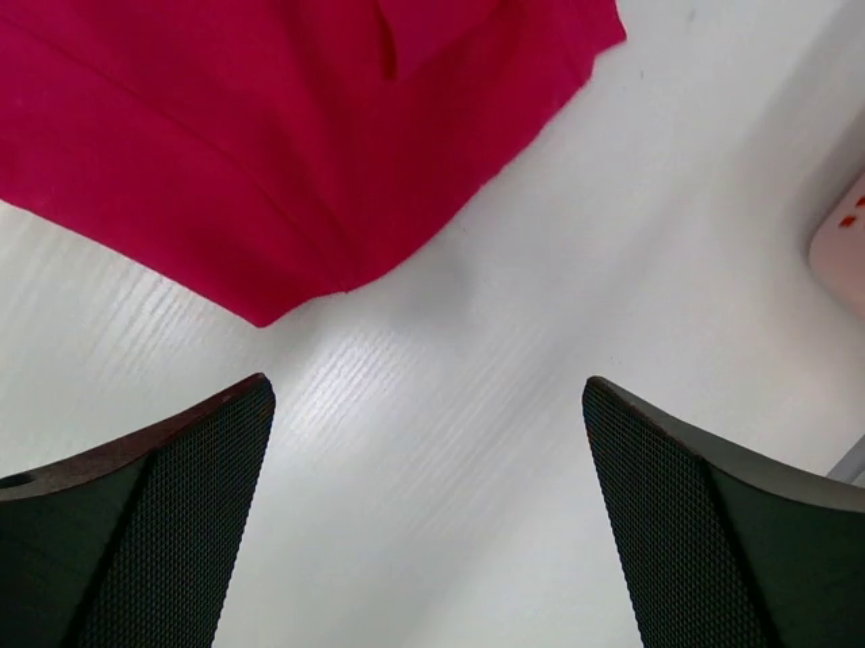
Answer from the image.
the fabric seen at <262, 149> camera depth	7.2 inches.
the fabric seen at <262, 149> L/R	Left.
